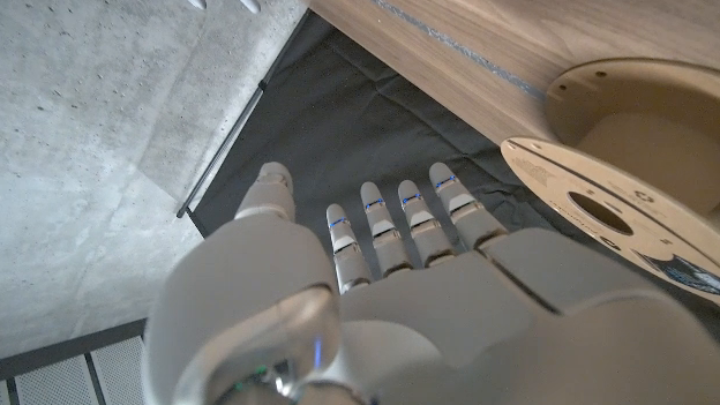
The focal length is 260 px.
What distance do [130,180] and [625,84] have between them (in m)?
1.134

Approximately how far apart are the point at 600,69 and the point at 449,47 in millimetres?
189

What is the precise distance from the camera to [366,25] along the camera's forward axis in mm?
518

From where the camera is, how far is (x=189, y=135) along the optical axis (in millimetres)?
858

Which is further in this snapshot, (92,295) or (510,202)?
(92,295)

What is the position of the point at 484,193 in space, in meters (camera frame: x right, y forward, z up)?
(0.262, 0.546, 0.017)

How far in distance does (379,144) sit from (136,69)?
2.196ft

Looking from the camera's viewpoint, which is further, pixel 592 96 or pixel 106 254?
pixel 106 254

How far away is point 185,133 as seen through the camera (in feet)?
2.769

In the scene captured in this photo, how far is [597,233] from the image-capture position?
277mm

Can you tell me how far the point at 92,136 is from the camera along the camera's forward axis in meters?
0.706

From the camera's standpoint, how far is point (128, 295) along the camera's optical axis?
3.553ft

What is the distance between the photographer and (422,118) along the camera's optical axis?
608mm

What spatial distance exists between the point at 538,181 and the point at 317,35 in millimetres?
720

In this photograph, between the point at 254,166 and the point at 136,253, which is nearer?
the point at 254,166

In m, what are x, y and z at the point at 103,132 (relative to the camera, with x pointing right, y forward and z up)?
(-0.719, 0.715, 0.181)

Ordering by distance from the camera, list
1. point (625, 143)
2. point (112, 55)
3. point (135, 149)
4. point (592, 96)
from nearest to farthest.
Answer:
point (625, 143), point (592, 96), point (112, 55), point (135, 149)

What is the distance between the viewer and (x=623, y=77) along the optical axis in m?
0.183

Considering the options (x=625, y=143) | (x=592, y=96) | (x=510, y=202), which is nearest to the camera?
(x=625, y=143)

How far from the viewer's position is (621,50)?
173 mm

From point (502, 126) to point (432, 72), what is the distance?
14.9 cm

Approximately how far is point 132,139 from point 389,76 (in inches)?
30.47

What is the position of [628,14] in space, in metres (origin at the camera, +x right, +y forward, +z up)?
(0.154, 0.153, 0.099)
